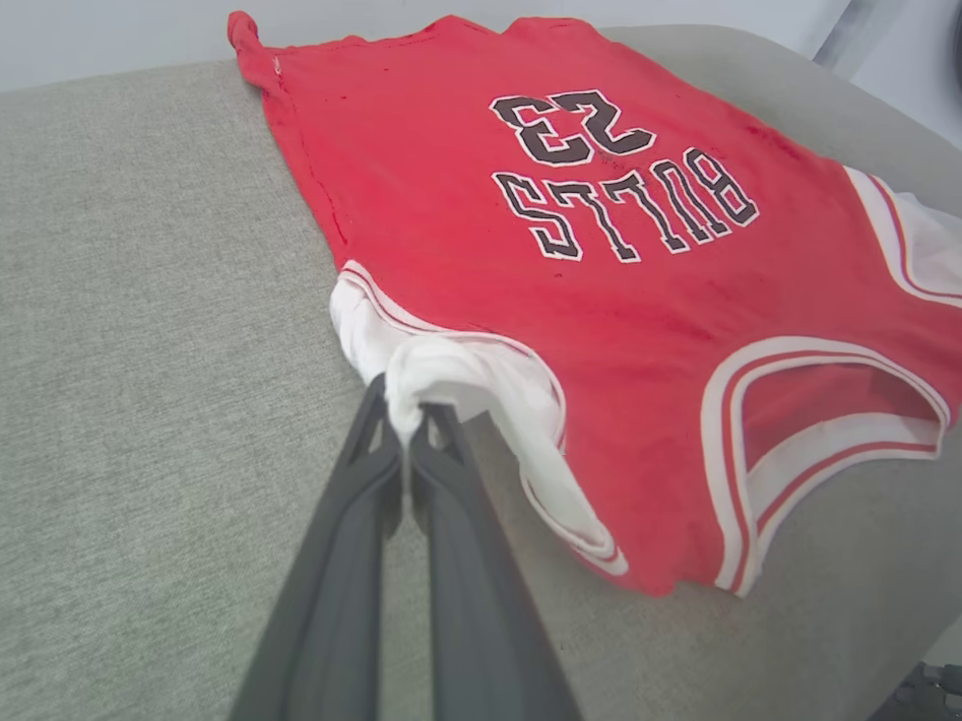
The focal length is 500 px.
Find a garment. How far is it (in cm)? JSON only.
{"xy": [721, 326], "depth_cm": 23.6}
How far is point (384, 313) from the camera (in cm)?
20.9
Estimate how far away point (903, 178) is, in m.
0.378
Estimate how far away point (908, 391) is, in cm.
22.8
